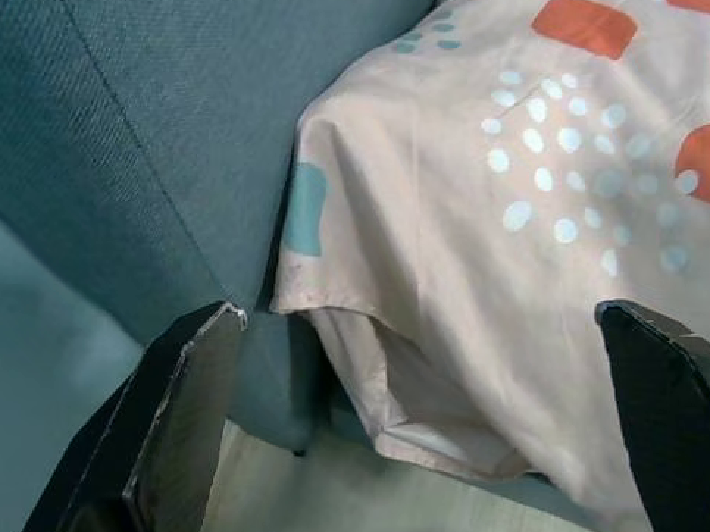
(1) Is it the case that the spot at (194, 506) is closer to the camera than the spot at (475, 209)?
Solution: yes
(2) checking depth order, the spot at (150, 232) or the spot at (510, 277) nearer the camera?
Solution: That would be the spot at (150, 232).
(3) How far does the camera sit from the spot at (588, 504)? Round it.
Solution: It's 30 centimetres away.
